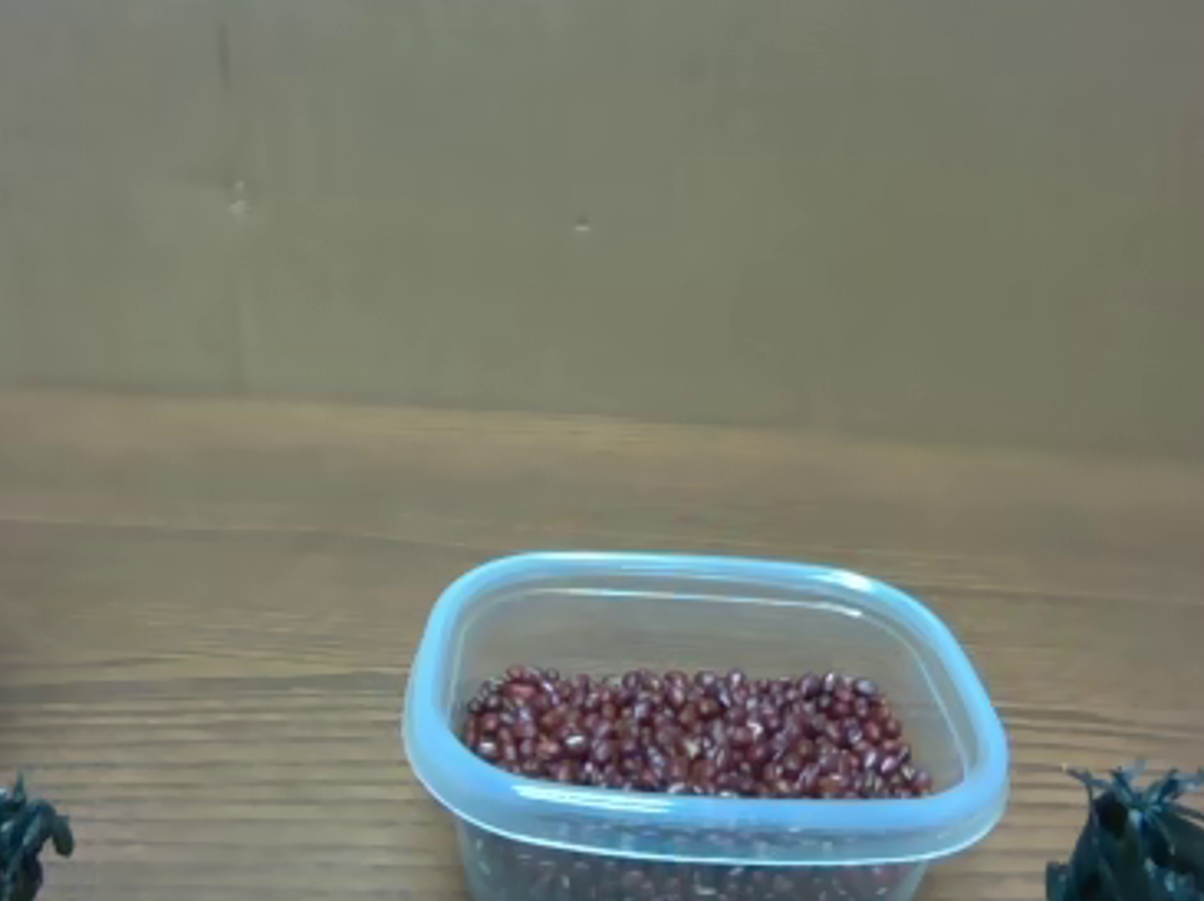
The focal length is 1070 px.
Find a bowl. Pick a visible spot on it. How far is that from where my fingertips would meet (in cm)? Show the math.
Where the fingertips would meet: pixel (557, 844), depth ≈ 9.5 cm
Bowl: pixel (616, 873), depth ≈ 26.5 cm
Ahead = object depth − fingertip depth = 26.5 − 9.5 = 17.0 cm
Right of the fingertips ≈ 1.4 cm
Down from the fingertips ≈ 7.0 cm
Total distance = √(ahead² + right² + down²) = √(17.0² + 1.4² + 7.0²) = 18.4 cm
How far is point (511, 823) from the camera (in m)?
0.253
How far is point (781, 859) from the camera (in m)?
0.250
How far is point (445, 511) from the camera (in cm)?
51.8
